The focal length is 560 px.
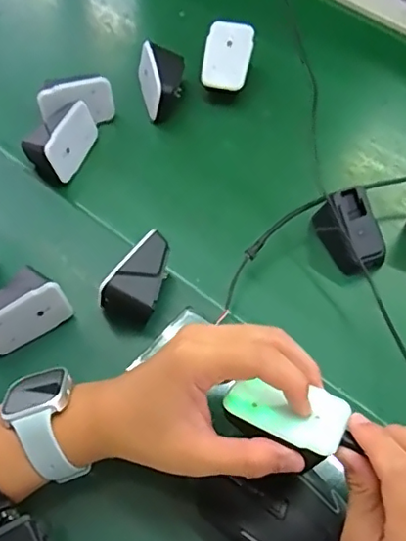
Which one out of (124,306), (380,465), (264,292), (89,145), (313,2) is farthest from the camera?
(313,2)

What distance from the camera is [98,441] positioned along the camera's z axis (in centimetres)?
33.4

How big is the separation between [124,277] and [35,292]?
0.066 meters

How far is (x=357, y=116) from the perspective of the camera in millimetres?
638

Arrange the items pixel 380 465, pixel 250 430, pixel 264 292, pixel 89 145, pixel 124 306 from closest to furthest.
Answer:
pixel 380 465, pixel 250 430, pixel 124 306, pixel 264 292, pixel 89 145

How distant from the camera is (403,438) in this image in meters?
0.290

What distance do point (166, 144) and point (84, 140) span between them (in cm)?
8.1

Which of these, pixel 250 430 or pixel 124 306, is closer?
pixel 250 430

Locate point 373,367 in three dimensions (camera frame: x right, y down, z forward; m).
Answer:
(0.136, 0.078, 0.440)

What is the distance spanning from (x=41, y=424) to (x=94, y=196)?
0.263m

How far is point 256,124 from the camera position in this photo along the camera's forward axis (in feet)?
1.871

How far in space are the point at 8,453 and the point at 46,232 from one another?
22.8 cm

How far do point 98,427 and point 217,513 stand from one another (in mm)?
105

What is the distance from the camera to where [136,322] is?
44.2 cm

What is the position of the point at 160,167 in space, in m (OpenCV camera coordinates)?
(-0.041, -0.098, 0.558)

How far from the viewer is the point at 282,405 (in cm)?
31.2

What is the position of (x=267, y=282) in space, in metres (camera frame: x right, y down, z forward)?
(0.056, 0.012, 0.488)

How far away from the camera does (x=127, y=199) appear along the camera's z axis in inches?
21.35

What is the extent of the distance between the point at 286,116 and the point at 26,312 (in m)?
0.315

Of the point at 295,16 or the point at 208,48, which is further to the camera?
the point at 295,16

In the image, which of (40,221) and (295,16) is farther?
(295,16)

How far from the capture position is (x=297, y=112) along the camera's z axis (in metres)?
0.565

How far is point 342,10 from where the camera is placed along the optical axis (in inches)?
24.35
